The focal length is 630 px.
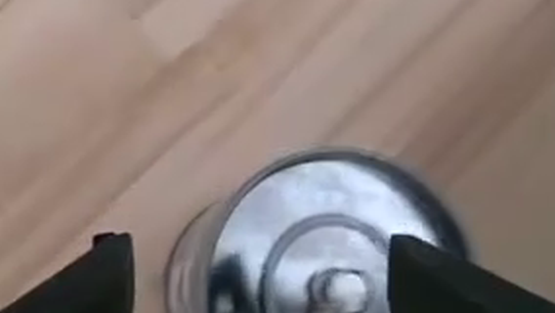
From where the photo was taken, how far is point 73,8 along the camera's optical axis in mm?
250

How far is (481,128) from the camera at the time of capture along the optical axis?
0.29 m

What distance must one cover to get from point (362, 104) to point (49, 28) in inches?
5.28

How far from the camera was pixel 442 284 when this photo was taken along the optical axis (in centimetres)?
8.9

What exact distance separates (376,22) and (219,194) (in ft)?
0.34

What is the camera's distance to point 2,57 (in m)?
0.24

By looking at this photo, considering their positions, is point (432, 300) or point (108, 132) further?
point (108, 132)

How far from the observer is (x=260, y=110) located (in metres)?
0.26

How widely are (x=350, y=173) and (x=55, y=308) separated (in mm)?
116

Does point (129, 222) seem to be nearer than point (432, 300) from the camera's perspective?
No

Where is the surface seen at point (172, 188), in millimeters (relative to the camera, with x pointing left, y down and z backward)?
(42, 13, -248)

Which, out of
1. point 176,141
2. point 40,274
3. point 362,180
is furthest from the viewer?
point 176,141

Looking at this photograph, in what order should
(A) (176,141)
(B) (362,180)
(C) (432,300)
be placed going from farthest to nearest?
(A) (176,141) > (B) (362,180) > (C) (432,300)

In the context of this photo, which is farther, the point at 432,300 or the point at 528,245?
the point at 528,245

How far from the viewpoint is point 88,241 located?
0.24 metres

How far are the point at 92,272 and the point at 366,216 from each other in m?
0.10

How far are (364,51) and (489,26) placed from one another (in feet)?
0.21

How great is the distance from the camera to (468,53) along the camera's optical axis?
0.971 ft

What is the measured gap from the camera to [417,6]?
294mm

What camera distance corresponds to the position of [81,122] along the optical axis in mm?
243

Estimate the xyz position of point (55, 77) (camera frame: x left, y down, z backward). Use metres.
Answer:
(0.088, -0.031, -0.243)

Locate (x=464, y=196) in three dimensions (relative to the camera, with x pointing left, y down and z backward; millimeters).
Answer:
(-79, 17, -282)

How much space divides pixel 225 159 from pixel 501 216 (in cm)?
12.3
